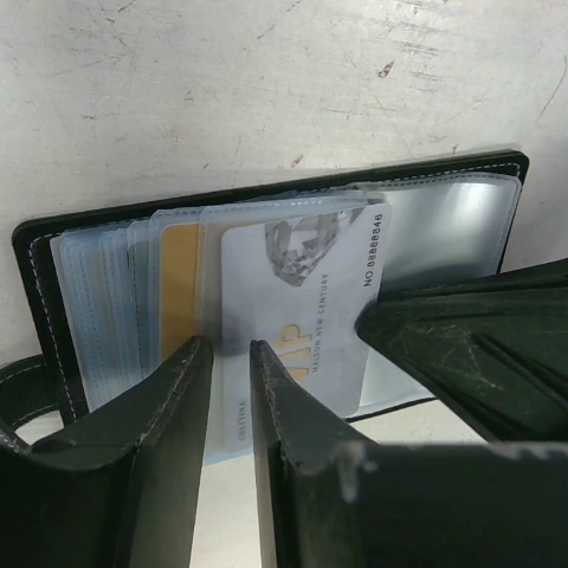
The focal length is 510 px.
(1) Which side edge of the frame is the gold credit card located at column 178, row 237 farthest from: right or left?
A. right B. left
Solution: A.
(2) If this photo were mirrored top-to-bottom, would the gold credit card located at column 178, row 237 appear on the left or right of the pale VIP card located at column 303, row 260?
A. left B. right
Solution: A.
